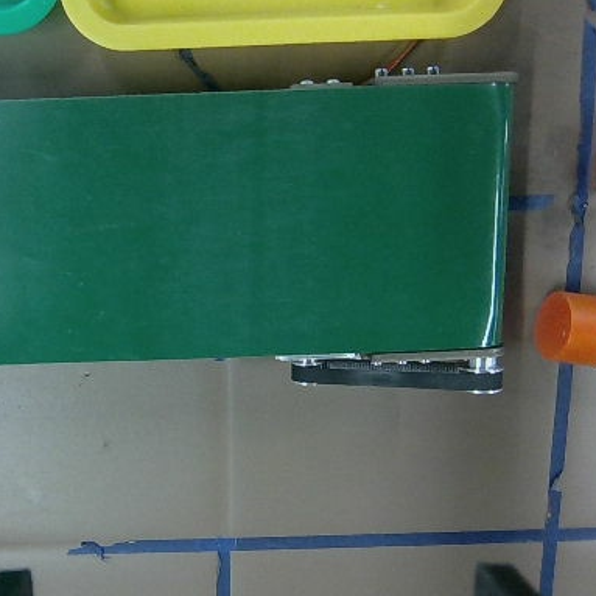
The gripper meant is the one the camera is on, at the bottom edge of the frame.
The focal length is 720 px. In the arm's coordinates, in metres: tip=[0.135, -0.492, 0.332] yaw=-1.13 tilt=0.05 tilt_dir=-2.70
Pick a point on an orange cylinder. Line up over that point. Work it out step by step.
Orange cylinder: pixel (582, 329)
Going straight down, the gripper lands at: (218, 359)
Offset right in the image ≈ 0.231 m
Offset up in the image ≈ 0.009 m
Image right, in the arm's axes = (cos(yaw), sin(yaw)) = (cos(-1.13), sin(-1.13)) = (0.427, -0.904)
Image up, in the arm's axes = (-sin(yaw), cos(yaw)) = (0.904, 0.427)
Move = offset right × image right + offset up × image up = 0.231 × (0.427, -0.904) + 0.009 × (0.904, 0.427) = (0.107, -0.205) m
Target = tip + move = (0.135, -0.492) + (0.107, -0.205) = (0.242, -0.697) m
Distance to move = √(0.107² + (-0.205)²) = 0.231 m
Lined up already (within 0.02 m)? 0.231 ≥ 0.02, so no
